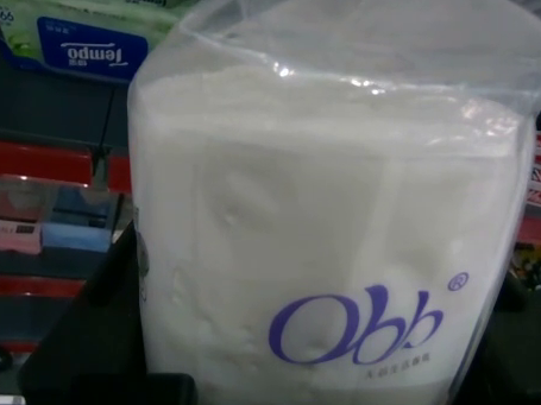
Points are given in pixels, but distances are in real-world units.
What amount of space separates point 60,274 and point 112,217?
0.449 feet

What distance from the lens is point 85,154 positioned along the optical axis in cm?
36.6

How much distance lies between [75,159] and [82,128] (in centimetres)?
3.3

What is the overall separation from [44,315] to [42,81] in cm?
77.9

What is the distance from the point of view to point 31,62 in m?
0.375

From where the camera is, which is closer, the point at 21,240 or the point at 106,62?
the point at 106,62

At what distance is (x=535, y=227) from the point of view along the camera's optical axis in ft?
1.722

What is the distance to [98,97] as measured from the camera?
1.304ft

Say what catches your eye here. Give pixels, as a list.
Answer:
- clear-wrapped white tissue-roll pack (332, 195)

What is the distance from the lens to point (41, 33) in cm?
34.6

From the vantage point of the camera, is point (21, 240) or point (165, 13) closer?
point (165, 13)

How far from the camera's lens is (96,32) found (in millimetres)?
349

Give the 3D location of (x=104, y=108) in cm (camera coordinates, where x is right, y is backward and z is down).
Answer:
(-17.2, -39.5, -9.7)

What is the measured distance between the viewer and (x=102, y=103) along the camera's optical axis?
396 mm

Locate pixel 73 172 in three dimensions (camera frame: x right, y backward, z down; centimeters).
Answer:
(-19.3, -37.1, -2.9)

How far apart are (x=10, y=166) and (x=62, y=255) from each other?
0.387m

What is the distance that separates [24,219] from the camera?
2.225 feet

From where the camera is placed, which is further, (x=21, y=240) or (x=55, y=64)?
(x=21, y=240)
